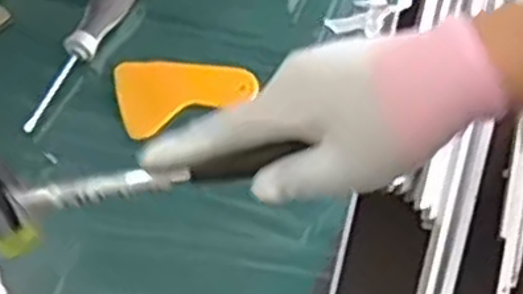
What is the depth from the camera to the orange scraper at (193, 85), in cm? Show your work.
Edges: (115, 94), (259, 89)
True span across the line of sight: about 10.8 cm
Span in pixels = sqrt((259 - 115)^2 + (94 - 89)^2) = 144 px
Focal length: about 900 px
Distance = focal length * true span / span in pixels = 900 * 10.8 / 144 = 67.5 cm
